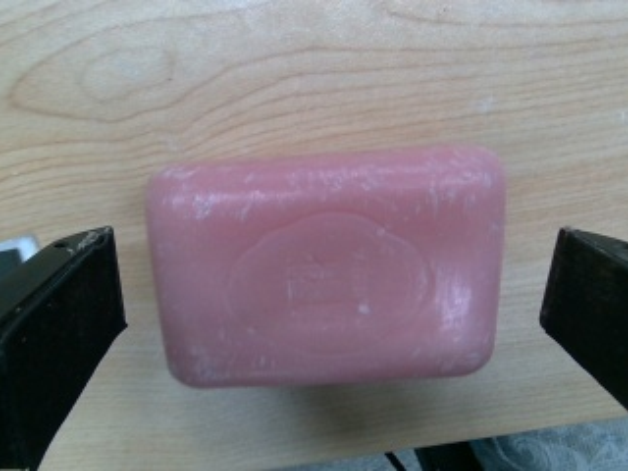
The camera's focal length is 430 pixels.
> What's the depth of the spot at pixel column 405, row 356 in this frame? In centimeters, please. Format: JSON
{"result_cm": 9.4}
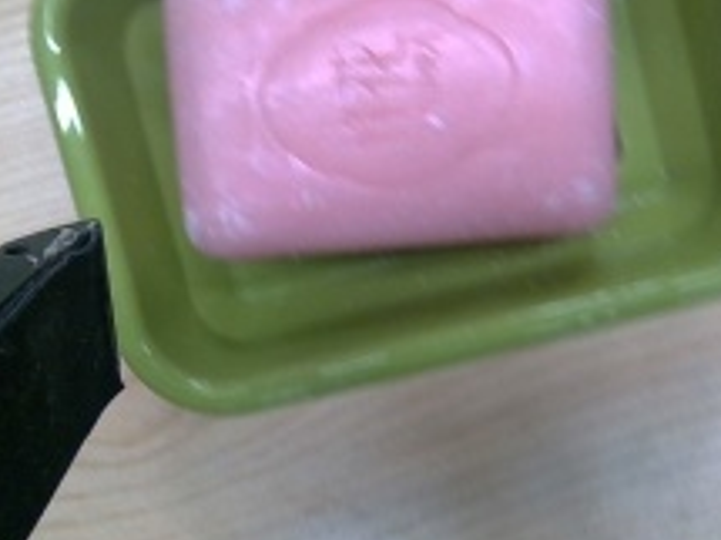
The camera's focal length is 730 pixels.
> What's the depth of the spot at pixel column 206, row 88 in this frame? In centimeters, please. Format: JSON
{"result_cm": 12.2}
